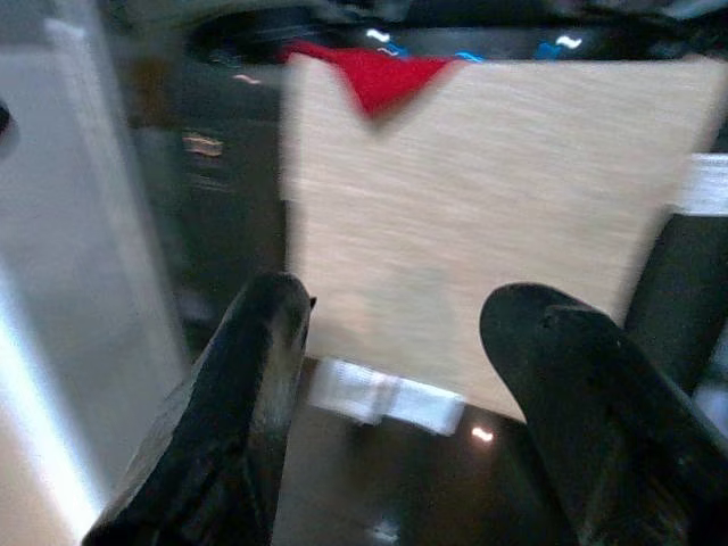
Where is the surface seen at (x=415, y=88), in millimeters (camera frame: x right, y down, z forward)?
(33, -113, 289)

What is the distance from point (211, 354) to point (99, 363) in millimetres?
493

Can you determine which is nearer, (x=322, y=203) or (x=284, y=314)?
(x=284, y=314)

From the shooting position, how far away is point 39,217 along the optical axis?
40.1 cm

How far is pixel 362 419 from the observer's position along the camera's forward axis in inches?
16.42

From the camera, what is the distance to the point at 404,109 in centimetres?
29.8

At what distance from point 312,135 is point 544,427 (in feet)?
0.95

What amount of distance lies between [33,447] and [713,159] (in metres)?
0.59

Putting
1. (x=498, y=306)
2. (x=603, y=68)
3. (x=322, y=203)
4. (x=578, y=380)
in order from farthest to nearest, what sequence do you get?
(x=322, y=203)
(x=603, y=68)
(x=498, y=306)
(x=578, y=380)

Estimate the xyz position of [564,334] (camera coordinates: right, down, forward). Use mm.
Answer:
(32, 11, 73)

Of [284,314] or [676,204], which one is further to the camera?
[676,204]

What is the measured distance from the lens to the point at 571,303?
0.08 m

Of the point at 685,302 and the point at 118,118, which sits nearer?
the point at 685,302

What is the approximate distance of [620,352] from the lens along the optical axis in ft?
0.22

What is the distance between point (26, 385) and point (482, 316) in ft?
1.56

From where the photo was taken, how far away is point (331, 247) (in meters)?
0.36

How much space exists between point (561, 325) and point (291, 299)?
0.159 feet

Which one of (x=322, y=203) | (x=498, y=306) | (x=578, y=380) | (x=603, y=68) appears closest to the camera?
(x=578, y=380)

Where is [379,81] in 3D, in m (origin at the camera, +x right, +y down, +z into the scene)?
(0.010, -0.121, 0.297)

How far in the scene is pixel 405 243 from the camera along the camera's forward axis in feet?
1.08

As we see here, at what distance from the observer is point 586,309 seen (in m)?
0.08

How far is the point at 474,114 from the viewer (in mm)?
278
